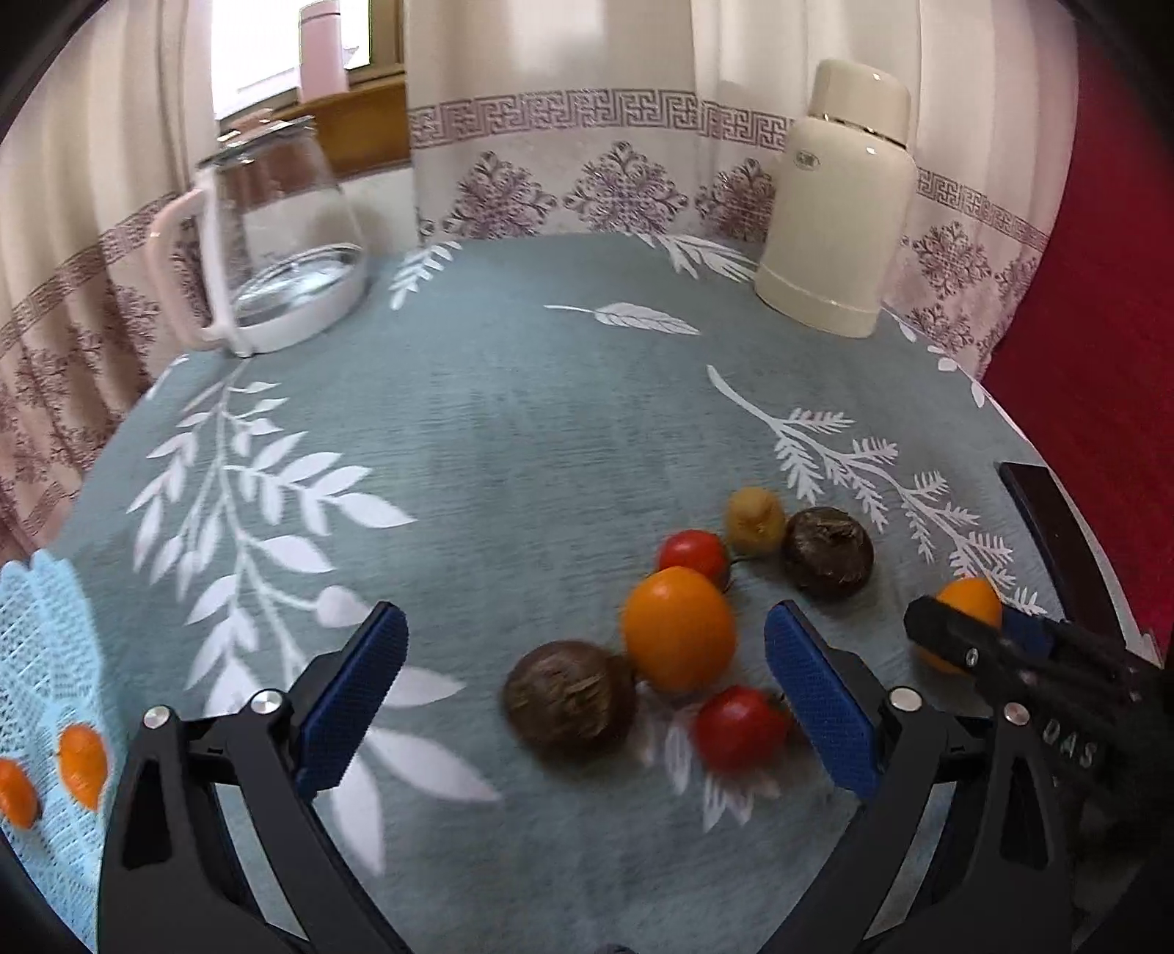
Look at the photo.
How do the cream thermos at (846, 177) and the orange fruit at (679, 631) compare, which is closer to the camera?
The orange fruit is closer to the camera.
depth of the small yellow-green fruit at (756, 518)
It's about 16.8 cm away.
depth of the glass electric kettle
I'd say 29.5 cm.
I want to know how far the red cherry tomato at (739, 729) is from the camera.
About 11.2 cm from the camera.
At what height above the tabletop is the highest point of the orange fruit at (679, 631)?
It reaches 3.2 cm.
